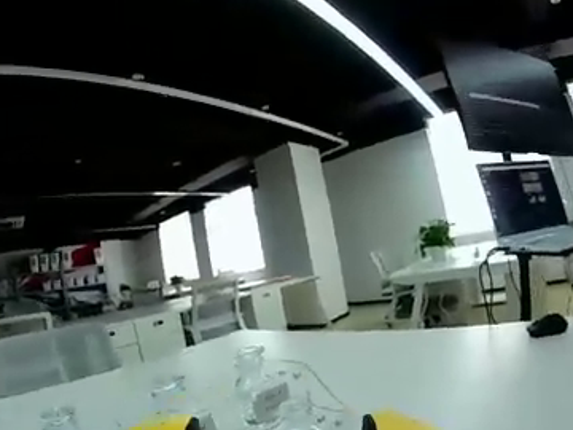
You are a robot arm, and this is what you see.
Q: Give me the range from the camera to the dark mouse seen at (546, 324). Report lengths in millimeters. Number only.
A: 519
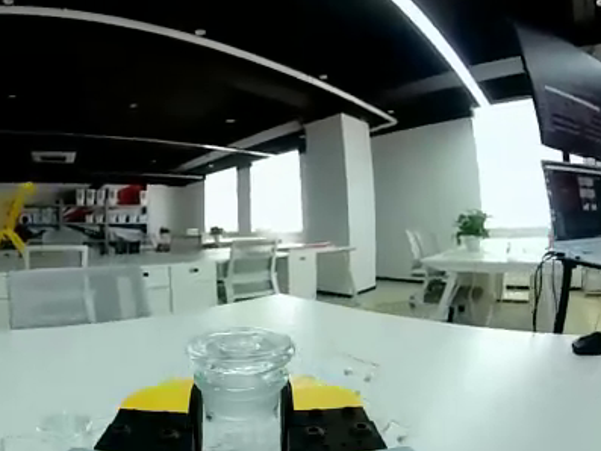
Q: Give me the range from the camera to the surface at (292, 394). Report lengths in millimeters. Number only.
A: 87
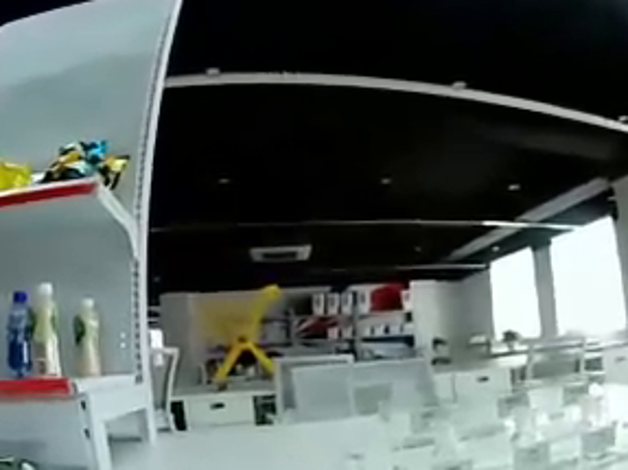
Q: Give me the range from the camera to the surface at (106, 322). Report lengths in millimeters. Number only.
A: 1048
